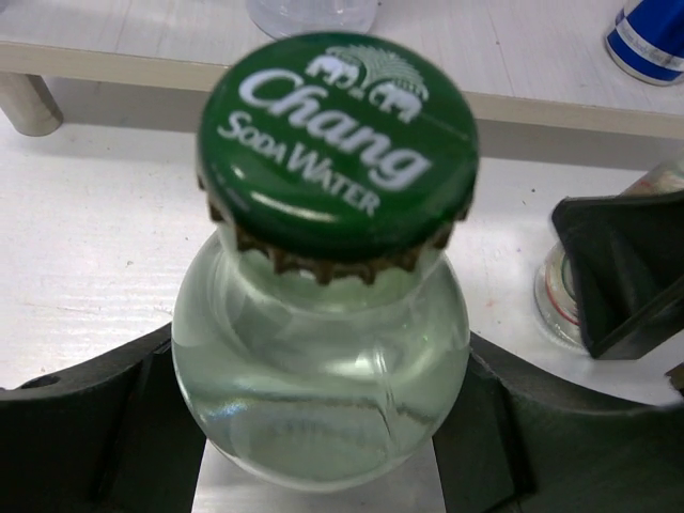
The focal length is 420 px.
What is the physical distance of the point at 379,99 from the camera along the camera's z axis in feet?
0.20

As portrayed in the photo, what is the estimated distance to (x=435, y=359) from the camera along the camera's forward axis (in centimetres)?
8.7

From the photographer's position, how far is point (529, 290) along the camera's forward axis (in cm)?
23.2

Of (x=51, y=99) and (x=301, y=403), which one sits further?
(x=51, y=99)

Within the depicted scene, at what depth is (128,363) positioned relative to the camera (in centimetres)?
8.7

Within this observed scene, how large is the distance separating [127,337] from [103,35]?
0.13 meters

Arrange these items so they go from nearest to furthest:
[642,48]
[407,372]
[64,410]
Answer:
1. [64,410]
2. [407,372]
3. [642,48]

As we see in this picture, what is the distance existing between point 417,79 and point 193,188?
0.19 meters

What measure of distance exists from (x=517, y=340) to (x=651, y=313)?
0.08 meters

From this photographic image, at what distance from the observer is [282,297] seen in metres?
0.07

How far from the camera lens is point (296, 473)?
0.08 meters

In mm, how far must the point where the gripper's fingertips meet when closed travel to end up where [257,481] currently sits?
82

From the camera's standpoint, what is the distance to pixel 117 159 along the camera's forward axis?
22.8 centimetres

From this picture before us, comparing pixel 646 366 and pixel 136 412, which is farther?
pixel 646 366

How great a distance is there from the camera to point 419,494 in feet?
0.58

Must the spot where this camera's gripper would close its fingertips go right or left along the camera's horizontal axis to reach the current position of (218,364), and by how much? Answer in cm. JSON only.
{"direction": "left", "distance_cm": 1.8}

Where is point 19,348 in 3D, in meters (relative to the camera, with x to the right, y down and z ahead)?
(-0.139, 0.039, 0.179)

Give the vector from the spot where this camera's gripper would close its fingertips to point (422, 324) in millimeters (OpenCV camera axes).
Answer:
(23, -4, -64)

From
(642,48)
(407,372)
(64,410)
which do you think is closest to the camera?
(64,410)

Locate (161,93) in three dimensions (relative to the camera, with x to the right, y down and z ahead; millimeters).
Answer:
(-109, -101, 253)

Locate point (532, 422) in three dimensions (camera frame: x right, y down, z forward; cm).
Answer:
(2.8, 2.4, 6.1)

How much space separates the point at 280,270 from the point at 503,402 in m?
0.04

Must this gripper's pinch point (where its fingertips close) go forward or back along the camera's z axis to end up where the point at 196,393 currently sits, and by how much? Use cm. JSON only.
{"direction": "back", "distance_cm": 6.5}

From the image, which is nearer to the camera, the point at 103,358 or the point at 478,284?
the point at 103,358

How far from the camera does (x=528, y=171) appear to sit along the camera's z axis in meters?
0.27

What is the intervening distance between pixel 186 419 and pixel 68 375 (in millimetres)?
37

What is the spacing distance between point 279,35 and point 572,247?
0.17 meters
